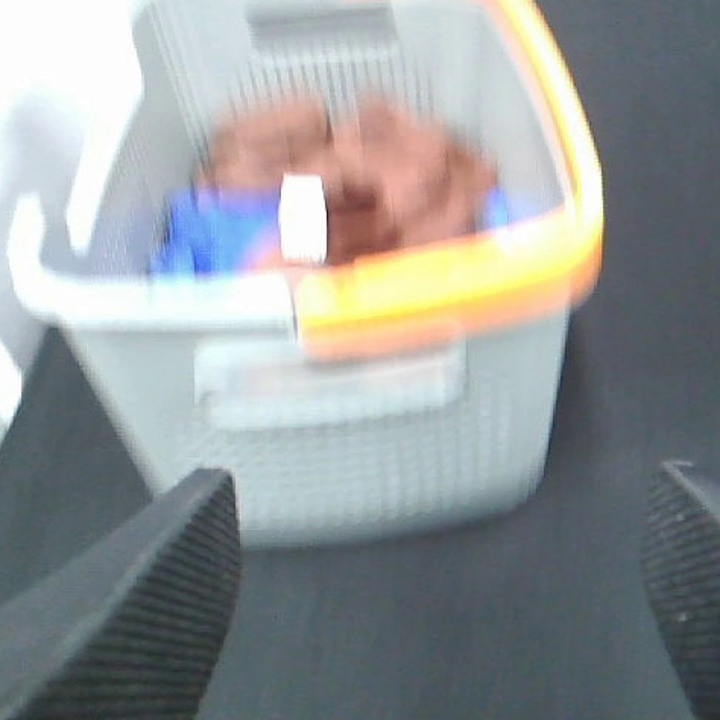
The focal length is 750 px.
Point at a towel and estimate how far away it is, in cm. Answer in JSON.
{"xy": [388, 180], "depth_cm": 53.6}
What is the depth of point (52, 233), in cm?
35.5
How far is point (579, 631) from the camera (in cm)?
40.4
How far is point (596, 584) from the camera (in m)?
0.422
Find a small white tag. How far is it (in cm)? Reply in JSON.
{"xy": [303, 217], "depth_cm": 46.9}
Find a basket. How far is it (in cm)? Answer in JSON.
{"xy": [382, 433], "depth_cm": 36.9}
